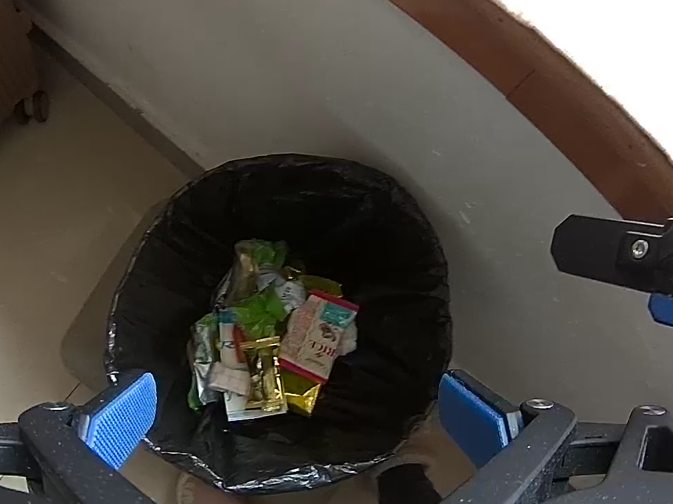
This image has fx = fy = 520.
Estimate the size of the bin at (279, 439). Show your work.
Real size ≈ 27.3 cm
Opposite edges: (269, 155), (285, 491)
Apparent size = √((285 - 269)² + (491 - 155)²) = 336 px
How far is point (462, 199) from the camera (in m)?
0.405
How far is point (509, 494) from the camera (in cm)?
6.7
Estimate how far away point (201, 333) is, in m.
0.514
